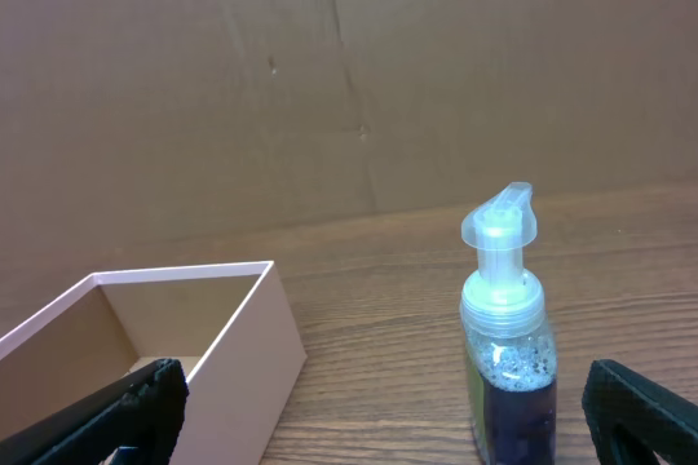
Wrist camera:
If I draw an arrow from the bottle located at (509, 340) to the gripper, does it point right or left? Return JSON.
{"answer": "left"}
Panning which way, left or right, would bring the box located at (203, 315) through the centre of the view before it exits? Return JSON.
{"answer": "left"}
